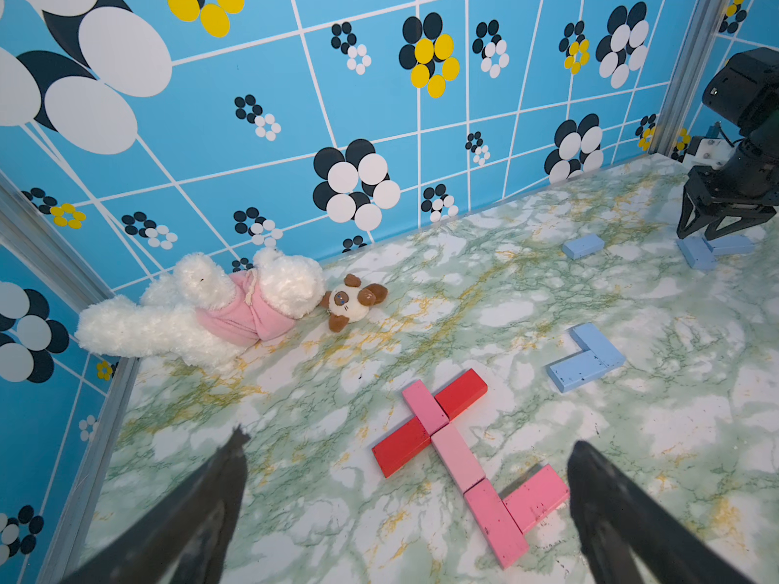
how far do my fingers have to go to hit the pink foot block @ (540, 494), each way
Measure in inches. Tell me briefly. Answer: Travel 5.3in right, 9.3in down and 5.2in forward.
